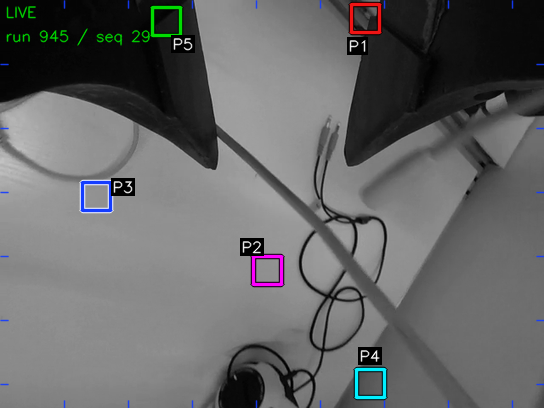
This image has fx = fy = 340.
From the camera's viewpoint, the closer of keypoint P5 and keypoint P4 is keypoint P5.
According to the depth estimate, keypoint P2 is 0.439m from the camera.
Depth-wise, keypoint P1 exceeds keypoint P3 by 0.074m.
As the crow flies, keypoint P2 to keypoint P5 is 0.385m.
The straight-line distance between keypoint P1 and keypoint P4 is 0.679m.
